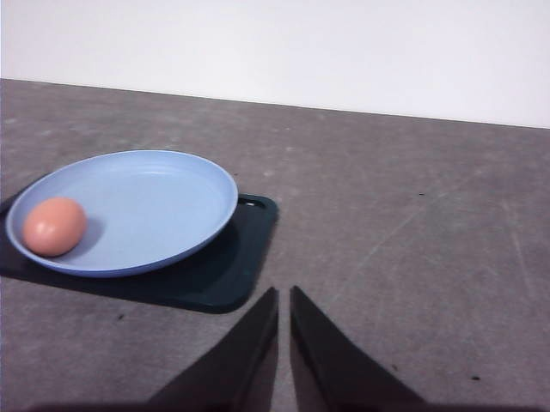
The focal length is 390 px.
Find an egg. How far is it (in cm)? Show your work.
Location: (54, 227)
Edges: (34, 207), (74, 246)
Apparent size = sqrt((74 - 34)**2 + (246 - 207)**2) = 56 px
True size ~ 4.5 cm
Depth = focal length * true size / apparent size = 390 * 4.5 / 56 = 31.3 cm
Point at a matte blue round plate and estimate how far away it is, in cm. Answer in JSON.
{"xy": [155, 205], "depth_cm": 39.7}
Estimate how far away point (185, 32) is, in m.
0.69
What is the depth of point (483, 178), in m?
0.51
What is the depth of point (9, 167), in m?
0.47
